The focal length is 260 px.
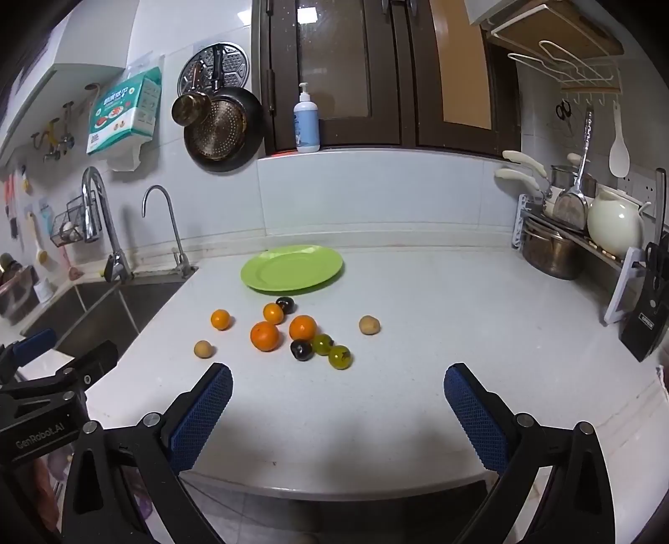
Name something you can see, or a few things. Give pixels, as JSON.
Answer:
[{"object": "cream ceramic jug", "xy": [614, 223]}]

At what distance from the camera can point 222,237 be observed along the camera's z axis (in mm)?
663

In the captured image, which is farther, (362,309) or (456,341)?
(362,309)

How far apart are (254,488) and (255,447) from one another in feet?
0.15

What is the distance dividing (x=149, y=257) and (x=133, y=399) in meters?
0.60

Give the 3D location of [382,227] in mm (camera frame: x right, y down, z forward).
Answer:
(115, -155, 647)

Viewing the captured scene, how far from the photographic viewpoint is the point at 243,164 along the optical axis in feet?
1.84

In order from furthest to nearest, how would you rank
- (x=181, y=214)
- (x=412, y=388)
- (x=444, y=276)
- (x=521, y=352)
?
(x=181, y=214) → (x=444, y=276) → (x=521, y=352) → (x=412, y=388)

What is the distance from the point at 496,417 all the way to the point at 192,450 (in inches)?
4.05

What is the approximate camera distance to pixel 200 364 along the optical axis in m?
0.32

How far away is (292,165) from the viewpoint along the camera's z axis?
1.877 feet

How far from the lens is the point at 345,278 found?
1.708ft

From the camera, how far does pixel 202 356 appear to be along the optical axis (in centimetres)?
32.1

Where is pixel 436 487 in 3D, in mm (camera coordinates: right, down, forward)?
(90, 184, 172)

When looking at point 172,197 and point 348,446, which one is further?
point 172,197

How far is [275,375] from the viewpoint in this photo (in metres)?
0.30

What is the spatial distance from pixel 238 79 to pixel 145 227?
0.53 m

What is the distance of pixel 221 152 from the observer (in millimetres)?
512
